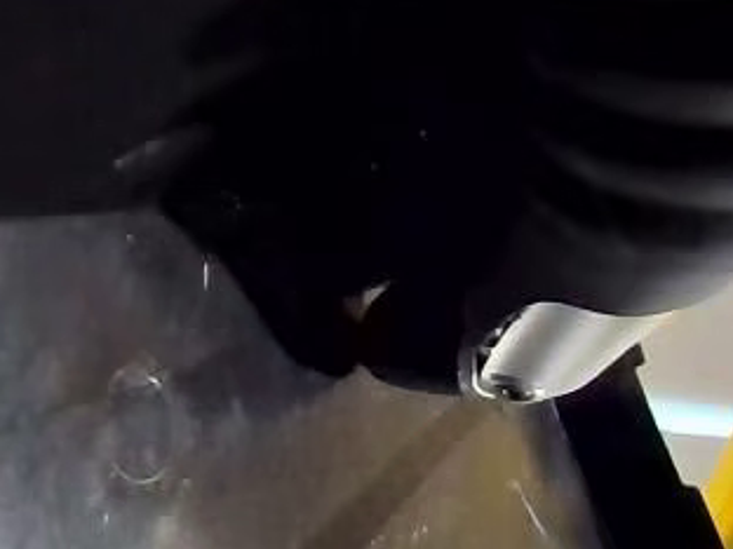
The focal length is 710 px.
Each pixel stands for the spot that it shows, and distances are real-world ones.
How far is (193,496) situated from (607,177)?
0.053 metres

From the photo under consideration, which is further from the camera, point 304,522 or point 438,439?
point 438,439

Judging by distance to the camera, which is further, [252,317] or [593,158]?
[252,317]

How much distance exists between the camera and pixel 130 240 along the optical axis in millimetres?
83

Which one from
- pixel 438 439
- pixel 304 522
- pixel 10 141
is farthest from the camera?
pixel 438 439

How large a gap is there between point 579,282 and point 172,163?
0.157ft

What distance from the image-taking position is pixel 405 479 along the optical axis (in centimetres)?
10.9

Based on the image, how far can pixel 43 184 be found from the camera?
73 millimetres

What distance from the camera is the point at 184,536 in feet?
0.243

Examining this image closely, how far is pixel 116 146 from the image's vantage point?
0.079 m

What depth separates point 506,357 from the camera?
88mm

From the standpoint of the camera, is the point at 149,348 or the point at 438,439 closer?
the point at 149,348

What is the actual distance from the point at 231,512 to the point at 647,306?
50 mm

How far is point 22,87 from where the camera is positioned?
68 millimetres

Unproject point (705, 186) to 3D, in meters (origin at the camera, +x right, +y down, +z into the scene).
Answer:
(0.028, -0.007, 0.067)

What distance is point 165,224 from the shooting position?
8.9cm

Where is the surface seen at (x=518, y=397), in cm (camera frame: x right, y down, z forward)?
(2.0, 1.7, 9.7)

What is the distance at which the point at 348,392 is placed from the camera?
0.105 meters

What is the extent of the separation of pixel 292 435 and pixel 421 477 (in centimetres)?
2.9

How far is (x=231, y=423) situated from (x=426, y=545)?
4.2 centimetres

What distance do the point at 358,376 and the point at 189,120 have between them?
4.5 centimetres

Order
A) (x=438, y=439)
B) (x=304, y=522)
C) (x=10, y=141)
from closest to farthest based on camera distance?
(x=10, y=141), (x=304, y=522), (x=438, y=439)

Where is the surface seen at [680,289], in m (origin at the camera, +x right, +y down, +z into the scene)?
(0.029, 0.002, 0.075)
